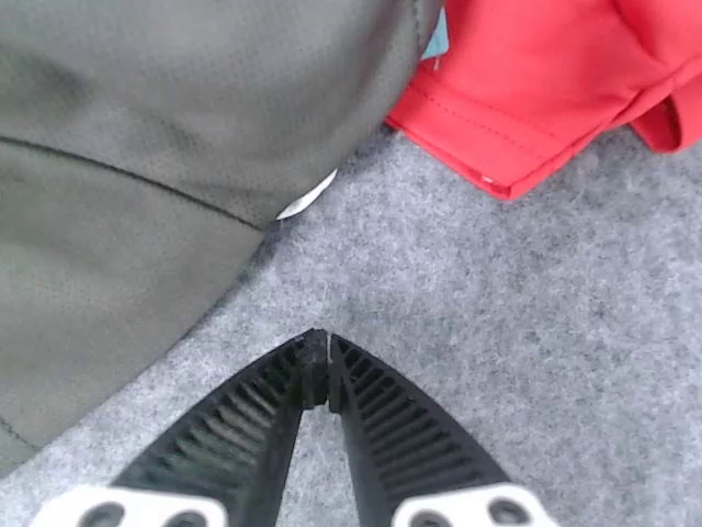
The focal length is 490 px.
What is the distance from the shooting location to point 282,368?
114mm

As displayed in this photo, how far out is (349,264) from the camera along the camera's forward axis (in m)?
0.140

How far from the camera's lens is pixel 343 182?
14.2cm

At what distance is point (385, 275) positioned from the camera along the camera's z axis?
14.0 centimetres

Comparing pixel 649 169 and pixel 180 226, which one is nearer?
pixel 180 226

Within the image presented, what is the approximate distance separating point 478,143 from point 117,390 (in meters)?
0.119

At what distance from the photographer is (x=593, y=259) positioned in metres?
0.140

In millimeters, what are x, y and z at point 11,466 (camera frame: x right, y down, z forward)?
(-94, 54, 132)

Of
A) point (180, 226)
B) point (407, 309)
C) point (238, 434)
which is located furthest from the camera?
point (407, 309)

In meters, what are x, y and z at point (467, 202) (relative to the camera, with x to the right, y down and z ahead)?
(0.030, -0.018, 0.142)

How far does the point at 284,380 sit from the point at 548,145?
8.7cm

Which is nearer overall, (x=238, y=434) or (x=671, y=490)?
(x=238, y=434)

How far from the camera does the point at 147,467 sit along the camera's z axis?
7.9 cm

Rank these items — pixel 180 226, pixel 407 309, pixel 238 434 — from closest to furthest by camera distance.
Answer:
pixel 238 434, pixel 180 226, pixel 407 309

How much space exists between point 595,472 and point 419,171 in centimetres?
9.6

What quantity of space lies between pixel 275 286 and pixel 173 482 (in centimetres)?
6.9

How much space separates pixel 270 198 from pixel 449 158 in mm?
51

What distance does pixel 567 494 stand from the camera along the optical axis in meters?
0.134

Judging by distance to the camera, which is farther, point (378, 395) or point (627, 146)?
point (627, 146)

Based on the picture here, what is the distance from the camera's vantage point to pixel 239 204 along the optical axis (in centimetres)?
12.2

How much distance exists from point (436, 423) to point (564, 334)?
0.062m

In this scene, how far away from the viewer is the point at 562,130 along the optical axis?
0.124 meters

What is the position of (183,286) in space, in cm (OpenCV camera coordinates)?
(-4.6, 0.6, 12.7)
